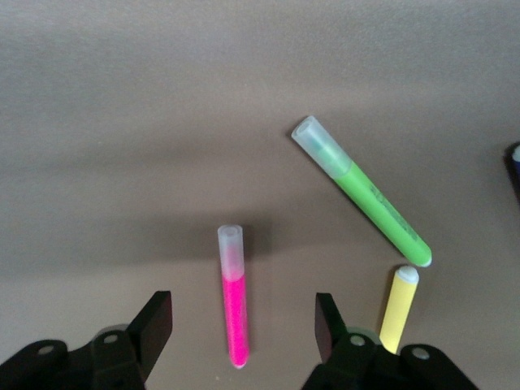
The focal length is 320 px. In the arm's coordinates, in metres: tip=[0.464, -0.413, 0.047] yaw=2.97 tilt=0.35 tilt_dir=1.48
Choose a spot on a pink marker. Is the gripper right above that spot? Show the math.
Pink marker: at (234, 298)
Spot straight below the gripper: (244, 255)
Offset right in the image ≈ -0.009 m
Offset up in the image ≈ -0.035 m
Image right, in the arm's axes = (cos(yaw), sin(yaw)) = (cos(2.97), sin(2.97)) = (-0.985, 0.171)
Image up, in the arm's axes = (-sin(yaw), cos(yaw)) = (-0.171, -0.985)
Move = offset right · image right + offset up · image up = -0.009 · (-0.985, 0.171) + (-0.035) · (-0.171, -0.985) = (0.015, 0.033) m
Goal = tip + move = (0.464, -0.413) + (0.015, 0.033) = (0.479, -0.380) m
Length of the move = √(0.015² + 0.033²) = 0.036 m
Lined up (within 0.02 m)? 0.036 ≥ 0.02, so no
